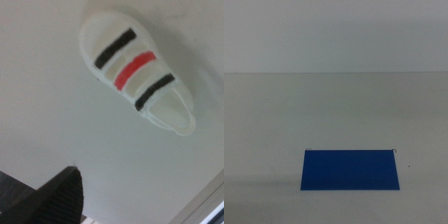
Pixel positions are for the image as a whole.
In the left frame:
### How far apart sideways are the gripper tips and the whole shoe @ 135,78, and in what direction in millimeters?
left: 21

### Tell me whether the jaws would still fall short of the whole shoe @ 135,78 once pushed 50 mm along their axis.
Yes

